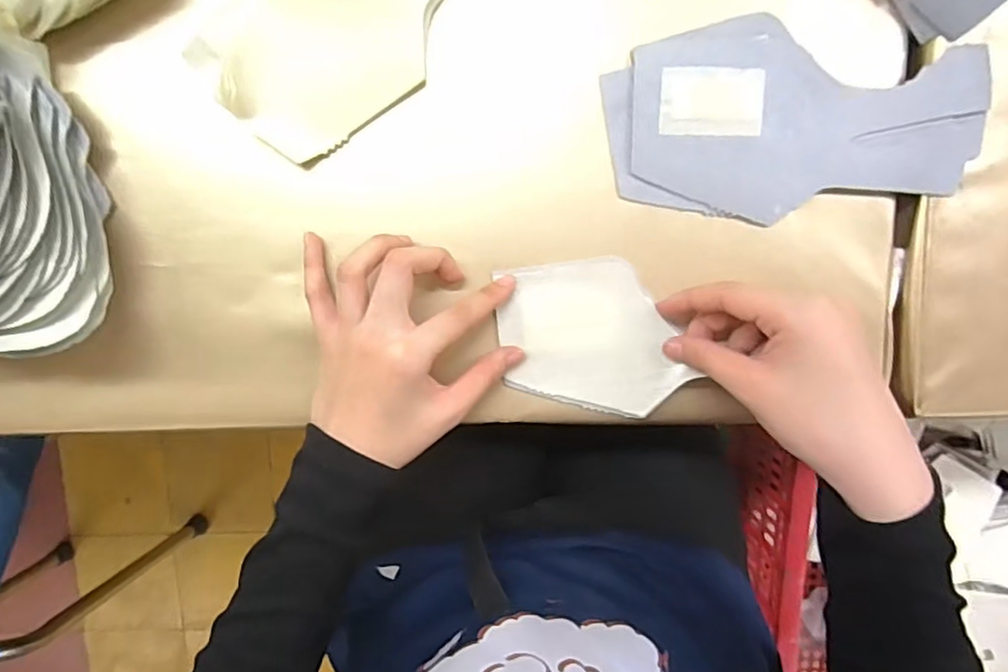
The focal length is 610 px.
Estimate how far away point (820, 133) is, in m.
0.334
